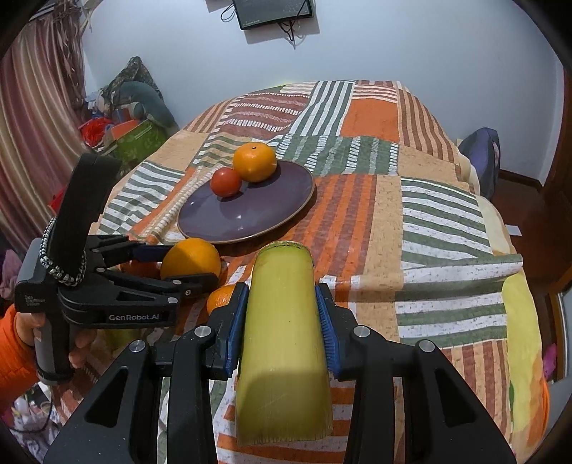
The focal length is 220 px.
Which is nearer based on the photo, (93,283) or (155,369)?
(155,369)

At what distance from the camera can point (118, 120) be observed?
41.20 inches

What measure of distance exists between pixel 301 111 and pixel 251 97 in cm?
14.9

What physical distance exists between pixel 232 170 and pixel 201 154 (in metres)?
0.188

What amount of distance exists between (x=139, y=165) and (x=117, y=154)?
1118 millimetres

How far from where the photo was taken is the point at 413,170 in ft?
0.996

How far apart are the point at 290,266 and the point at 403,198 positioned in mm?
197

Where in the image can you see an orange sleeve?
(14, 361)

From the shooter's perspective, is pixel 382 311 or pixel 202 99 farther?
pixel 202 99

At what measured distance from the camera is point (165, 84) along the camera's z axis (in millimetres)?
1129

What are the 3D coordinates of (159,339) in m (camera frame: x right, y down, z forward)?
(-0.115, 0.098, 0.172)

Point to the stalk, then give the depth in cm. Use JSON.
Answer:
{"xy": [282, 338], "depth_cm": 7.9}

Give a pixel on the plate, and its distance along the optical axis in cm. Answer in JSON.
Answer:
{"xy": [250, 211], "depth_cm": 28.3}

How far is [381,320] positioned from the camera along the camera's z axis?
0.493 ft

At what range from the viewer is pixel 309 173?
0.289 m

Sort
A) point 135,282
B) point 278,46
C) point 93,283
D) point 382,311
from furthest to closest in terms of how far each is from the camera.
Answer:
point 278,46 > point 382,311 > point 135,282 > point 93,283

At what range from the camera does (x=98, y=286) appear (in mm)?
98

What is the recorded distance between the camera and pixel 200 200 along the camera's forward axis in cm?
31.4

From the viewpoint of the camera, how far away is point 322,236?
217 millimetres

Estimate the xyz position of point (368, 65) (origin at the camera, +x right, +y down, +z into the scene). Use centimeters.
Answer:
(47.3, -91.1, 84.2)

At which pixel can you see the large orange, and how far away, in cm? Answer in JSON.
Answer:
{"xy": [191, 255], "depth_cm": 19.0}
